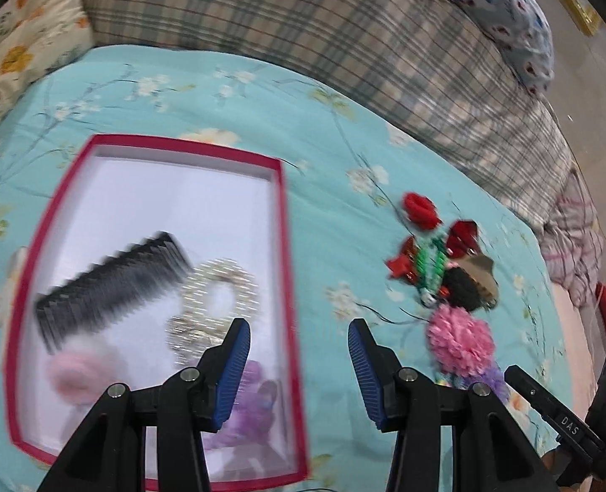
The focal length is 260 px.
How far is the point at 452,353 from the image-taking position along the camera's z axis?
0.738ft

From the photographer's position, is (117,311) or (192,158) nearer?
(117,311)

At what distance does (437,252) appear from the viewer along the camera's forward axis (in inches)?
11.58

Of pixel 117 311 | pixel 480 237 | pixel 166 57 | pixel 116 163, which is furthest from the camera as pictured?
pixel 480 237

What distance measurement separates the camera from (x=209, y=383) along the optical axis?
2.76 inches

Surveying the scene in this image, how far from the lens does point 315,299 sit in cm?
23.0

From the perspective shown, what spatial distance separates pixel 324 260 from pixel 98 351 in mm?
218

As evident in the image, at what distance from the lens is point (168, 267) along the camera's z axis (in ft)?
0.59

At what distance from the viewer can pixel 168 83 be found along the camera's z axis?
27.0cm

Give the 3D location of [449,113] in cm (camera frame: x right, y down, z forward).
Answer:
(29.3, -26.7, 41.0)

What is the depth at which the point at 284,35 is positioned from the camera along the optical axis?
30.7 centimetres

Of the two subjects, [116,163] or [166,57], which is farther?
[166,57]

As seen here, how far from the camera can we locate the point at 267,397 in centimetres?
16.3

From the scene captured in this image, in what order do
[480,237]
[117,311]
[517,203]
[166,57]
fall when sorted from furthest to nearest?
[517,203]
[480,237]
[166,57]
[117,311]

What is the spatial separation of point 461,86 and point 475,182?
24.0cm

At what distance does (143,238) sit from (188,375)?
160 millimetres

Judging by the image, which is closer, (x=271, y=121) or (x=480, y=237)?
(x=271, y=121)

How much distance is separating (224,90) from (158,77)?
104 mm

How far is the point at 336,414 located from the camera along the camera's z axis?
0.18 metres

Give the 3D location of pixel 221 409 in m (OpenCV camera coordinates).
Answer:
(-0.025, 0.051, 0.067)

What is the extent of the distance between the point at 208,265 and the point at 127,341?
3.52 inches

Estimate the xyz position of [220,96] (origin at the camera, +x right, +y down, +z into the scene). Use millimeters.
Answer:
(-108, -200, 292)

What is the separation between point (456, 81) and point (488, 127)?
0.472 feet
